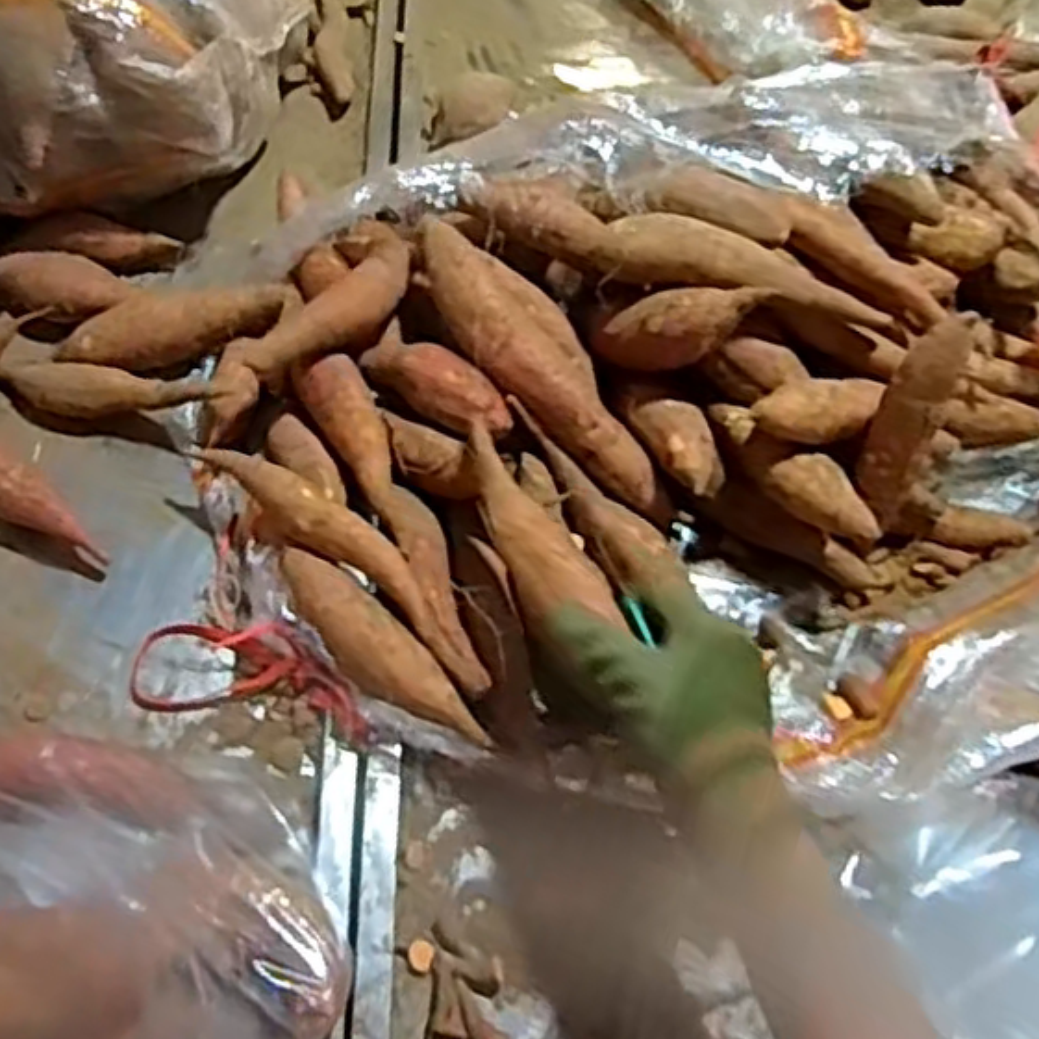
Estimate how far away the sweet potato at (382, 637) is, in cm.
62.7
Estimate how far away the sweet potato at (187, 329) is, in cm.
78.0
